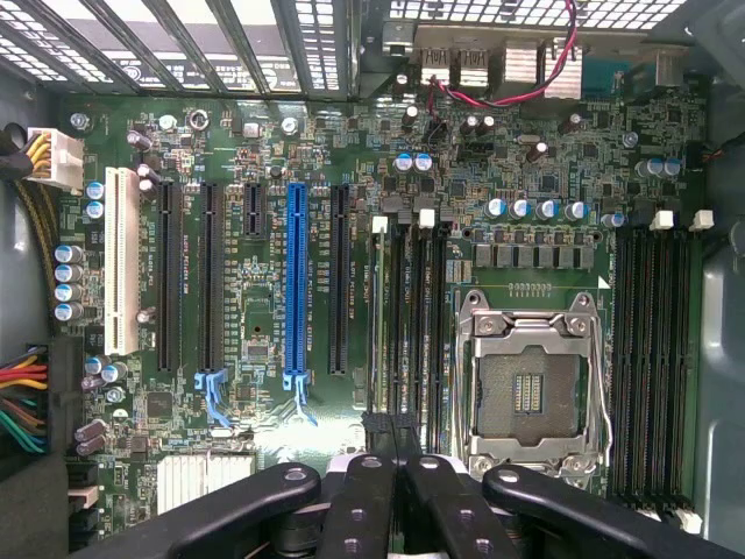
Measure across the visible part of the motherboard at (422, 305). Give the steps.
True size ≈ 31.3 cm
Edges: (72, 316), (697, 297)
Size in pixels = √((697 - 72)² + (316 - 297)²) = 625 px
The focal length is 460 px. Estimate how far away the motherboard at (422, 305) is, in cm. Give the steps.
Distance = focal length × true size / size in pixels = 460 × 31.3 / 625 = 23.0 cm
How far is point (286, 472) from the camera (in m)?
0.101
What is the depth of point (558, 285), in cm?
23.2
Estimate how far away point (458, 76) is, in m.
0.215
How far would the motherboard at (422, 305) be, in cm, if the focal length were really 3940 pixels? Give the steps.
Distance = focal length × true size / size in pixels = 3940 × 31.3 / 625 = 197.3 cm
